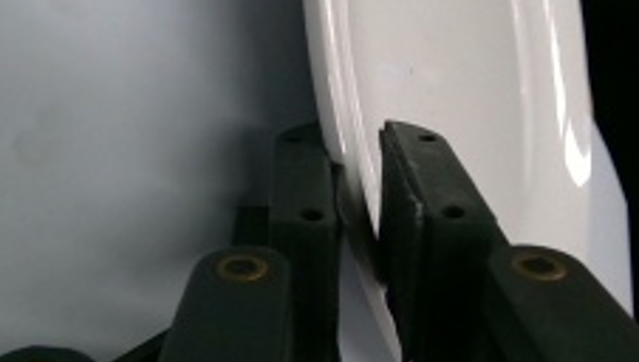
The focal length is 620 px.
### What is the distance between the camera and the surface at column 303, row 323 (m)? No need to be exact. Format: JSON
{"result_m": 0.08}

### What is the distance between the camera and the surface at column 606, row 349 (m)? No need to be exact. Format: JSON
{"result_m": 0.06}

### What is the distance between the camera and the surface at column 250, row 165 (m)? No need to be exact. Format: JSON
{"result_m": 0.10}

